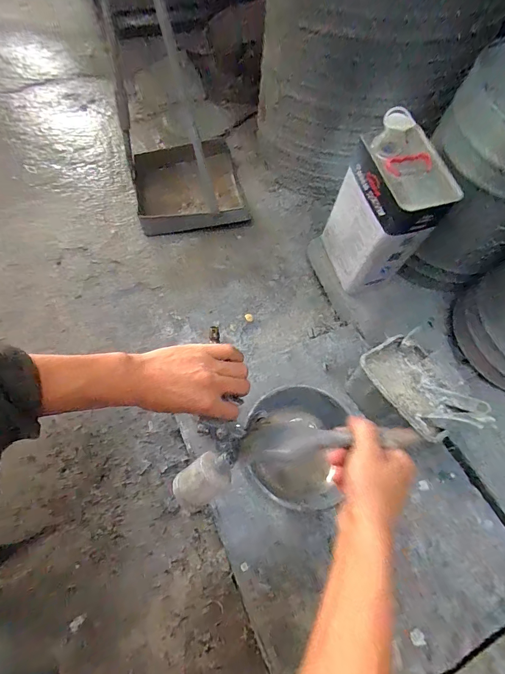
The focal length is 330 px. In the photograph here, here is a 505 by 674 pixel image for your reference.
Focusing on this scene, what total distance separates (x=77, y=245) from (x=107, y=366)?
24.24 inches

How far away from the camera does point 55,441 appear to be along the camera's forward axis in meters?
0.60

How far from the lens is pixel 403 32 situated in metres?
0.55

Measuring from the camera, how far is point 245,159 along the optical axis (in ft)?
2.98

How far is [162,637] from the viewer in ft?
1.52

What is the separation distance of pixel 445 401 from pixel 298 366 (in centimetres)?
24.1

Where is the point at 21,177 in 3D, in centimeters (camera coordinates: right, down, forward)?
(-63.9, -44.1, 91.4)

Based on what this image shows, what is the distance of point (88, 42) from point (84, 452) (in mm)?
1479

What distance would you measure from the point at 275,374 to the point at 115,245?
0.52 metres

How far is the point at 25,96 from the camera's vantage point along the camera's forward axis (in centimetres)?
101.7

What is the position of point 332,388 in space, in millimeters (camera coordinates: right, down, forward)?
(146, 93, 600)

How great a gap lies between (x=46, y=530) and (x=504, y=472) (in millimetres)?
752

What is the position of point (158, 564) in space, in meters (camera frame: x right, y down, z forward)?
(-0.146, 0.351, 0.511)

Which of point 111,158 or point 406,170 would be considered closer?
point 406,170

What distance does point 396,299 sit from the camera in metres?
0.70

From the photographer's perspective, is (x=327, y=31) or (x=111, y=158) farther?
(x=111, y=158)

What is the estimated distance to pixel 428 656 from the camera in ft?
1.37

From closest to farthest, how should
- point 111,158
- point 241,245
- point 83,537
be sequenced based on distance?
point 83,537 → point 241,245 → point 111,158

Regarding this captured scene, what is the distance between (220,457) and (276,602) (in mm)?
206

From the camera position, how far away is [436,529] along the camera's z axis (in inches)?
19.54

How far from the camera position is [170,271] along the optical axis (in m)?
0.79

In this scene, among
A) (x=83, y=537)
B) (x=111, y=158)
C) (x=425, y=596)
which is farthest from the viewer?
(x=111, y=158)

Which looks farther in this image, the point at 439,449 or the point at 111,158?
the point at 111,158
